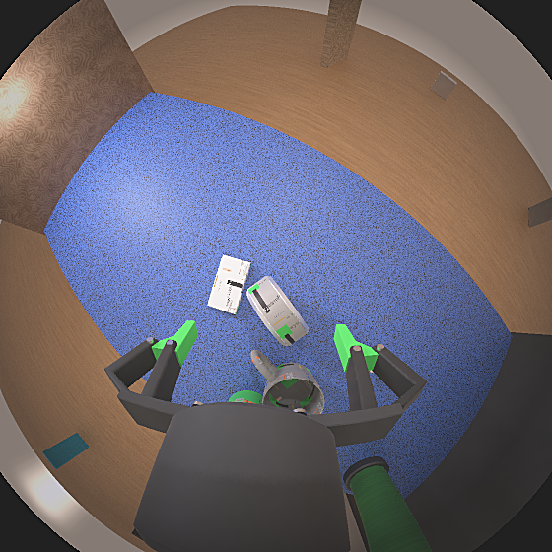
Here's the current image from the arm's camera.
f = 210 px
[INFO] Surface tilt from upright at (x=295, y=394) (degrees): 90
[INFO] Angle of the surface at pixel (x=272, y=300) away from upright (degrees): 71
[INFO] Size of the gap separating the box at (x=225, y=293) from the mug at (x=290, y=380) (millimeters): 57
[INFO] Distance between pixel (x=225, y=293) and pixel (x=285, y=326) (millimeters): 114
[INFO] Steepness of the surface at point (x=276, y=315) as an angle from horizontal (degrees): 2
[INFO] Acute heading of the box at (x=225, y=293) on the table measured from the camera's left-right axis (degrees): 73
